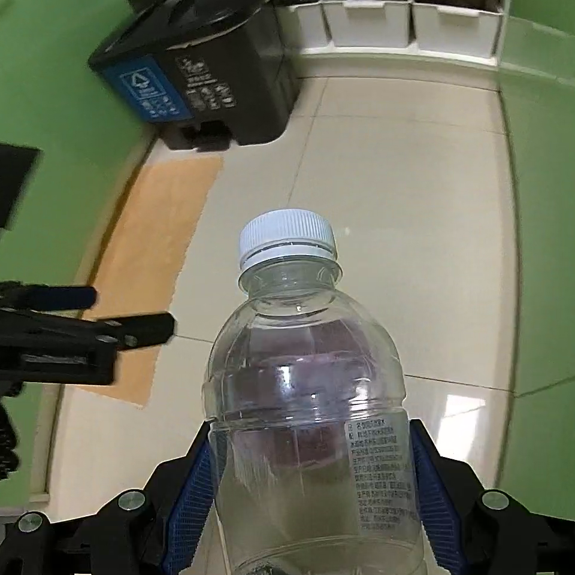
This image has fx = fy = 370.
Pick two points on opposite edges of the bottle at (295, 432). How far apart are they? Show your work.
Actual span ≈ 5.7 cm
Opposite edges: (210, 443), (407, 420)
Apparent span = sqrt((407 - 210)^2 + (443 - 420)^2) = 198 px
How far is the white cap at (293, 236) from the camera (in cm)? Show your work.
Actual span ≈ 3.0 cm
Opposite edges: (239, 243), (332, 232)
Apparent span = sqrt((332 - 239)^2 + (243 - 232)^2) = 94 px
Distance = focal length * actual span / apparent span = 370 * 3.0 / 94 = 11.8 cm
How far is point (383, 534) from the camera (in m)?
0.086
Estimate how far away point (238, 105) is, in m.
0.674
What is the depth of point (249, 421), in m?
0.094
